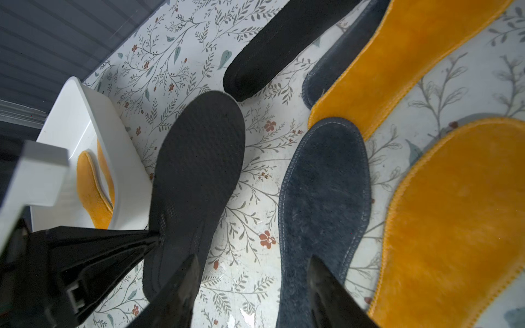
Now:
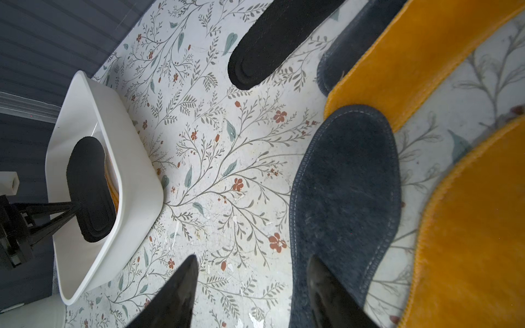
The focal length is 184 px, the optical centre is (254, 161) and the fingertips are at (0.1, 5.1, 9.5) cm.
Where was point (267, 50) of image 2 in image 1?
[259, 67]
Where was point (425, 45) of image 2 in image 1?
[386, 71]
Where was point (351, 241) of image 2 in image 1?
[331, 234]
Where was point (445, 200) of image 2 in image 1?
[405, 195]
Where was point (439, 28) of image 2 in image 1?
[396, 59]
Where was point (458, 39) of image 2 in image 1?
[410, 69]
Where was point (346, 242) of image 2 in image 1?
[327, 234]
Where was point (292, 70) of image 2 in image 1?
[281, 86]
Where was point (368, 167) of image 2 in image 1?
[344, 170]
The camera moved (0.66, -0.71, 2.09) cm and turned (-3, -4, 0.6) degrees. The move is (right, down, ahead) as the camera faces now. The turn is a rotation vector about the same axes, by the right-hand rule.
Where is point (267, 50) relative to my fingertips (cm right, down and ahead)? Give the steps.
In image 1: (259, 67)
Lens distortion: small
Corrected for the turn = (259, 67) rotated by (3, 4, -0.6) degrees = (271, 54)
Shift in x = 271 - 267 = 4 px, too small to triangulate
Estimated depth: about 21.4 cm
Right of the camera: about 1.5 cm
Down from the camera: about -12.0 cm
From the fingertips = (right, down, depth) - fingertips = (1.5, -12.0, 21.4) - (0.1, 5.1, 9.5) = (1.4, -17.1, 11.9) cm
Between the fingers? no
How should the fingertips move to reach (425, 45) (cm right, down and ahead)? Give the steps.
In image 1: (386, 71)
Lens distortion: small
Corrected for the turn = (386, 71) rotated by (3, 4, -0.6) degrees = (410, 52)
Shift in x = 410 - 425 = -15 px
Pixels from centre = 410 - 254 = 156 px
Depth = (focal length * move right - pixels from centre * move ahead) / shift = (184 * 0.66 - 156 * 2.09) / (-15) = (121.44 - 326.04) / (-15) = -204.6 / (-15) = 13.6 cm
Right of the camera: about 12.7 cm
Down from the camera: about -7.9 cm
From the fingertips = (right, down, depth) - fingertips = (12.7, -7.9, 13.6) - (0.1, 5.1, 9.5) = (12.6, -13.0, 4.1) cm
Between the fingers? no
